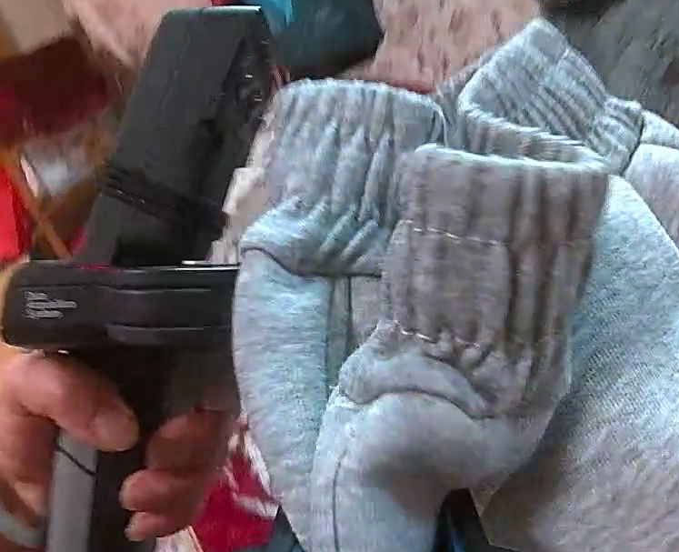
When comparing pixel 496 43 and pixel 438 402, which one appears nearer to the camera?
pixel 438 402

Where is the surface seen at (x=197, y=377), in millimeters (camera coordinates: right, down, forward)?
(-47, 32, 177)

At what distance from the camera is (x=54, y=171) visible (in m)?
1.323

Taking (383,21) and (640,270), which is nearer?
(640,270)

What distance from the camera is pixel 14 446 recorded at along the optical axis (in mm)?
181

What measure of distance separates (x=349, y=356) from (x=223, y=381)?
8.6 cm

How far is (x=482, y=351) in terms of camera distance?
0.096 meters

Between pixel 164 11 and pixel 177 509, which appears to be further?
pixel 164 11

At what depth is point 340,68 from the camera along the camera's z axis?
1.105 meters

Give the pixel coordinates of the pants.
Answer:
(604,415)

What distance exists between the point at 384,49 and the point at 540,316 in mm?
896

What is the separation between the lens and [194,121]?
163mm

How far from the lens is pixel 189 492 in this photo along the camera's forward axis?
0.185 meters

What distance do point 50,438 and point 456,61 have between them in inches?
26.16

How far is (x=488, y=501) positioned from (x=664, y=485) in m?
0.038

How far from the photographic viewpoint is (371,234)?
0.115m

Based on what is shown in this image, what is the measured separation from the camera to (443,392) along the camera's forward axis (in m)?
0.095

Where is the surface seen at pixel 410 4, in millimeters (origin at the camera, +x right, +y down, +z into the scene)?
(99, -410, 764)
